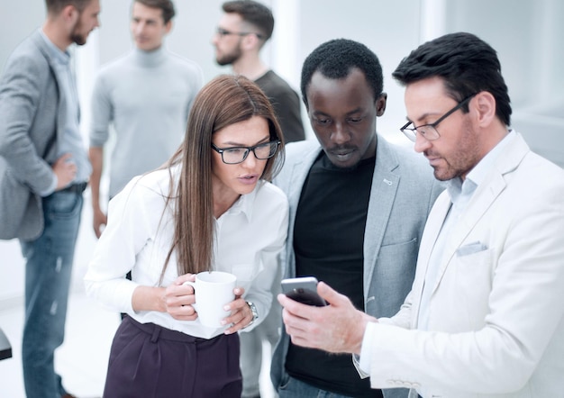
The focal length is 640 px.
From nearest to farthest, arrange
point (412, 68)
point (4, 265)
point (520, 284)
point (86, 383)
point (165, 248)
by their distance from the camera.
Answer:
point (520, 284) < point (412, 68) < point (165, 248) < point (86, 383) < point (4, 265)

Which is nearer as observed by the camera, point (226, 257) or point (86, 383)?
point (226, 257)

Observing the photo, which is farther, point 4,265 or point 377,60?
point 4,265

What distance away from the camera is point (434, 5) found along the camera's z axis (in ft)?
17.4

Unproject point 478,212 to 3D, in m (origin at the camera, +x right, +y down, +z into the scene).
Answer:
(0.37, 0.02, 1.22)

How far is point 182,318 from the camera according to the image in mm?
1430

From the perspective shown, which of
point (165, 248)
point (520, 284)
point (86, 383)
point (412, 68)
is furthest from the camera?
point (86, 383)

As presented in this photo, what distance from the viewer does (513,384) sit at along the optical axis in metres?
1.12

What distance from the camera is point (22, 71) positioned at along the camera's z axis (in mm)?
2461

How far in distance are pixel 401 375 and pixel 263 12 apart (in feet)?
8.72

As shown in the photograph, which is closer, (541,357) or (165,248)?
(541,357)

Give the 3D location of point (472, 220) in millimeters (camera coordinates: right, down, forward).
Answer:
(363, 40, 1227)

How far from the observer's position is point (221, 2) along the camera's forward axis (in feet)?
15.5

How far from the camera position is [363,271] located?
164 cm

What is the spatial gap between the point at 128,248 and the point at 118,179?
5.96 ft

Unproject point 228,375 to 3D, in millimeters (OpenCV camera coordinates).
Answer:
(-133, 439, 1598)

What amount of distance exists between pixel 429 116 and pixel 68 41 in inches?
74.7

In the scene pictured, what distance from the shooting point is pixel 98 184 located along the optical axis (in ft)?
11.0

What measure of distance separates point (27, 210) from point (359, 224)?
1529 mm

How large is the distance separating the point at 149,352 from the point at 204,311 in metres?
0.25

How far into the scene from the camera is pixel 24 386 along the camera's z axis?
2.71 meters

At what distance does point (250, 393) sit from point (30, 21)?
257cm

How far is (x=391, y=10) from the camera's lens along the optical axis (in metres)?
5.44
